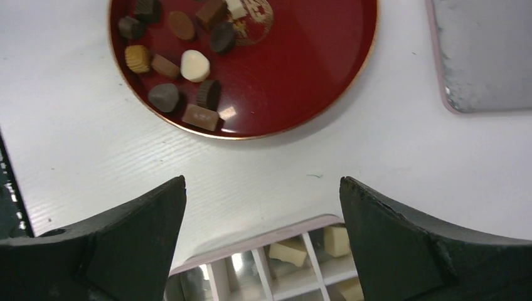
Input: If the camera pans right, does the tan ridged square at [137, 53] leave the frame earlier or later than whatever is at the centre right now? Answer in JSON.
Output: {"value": "earlier"}
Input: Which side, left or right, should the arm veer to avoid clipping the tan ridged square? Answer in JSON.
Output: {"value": "right"}
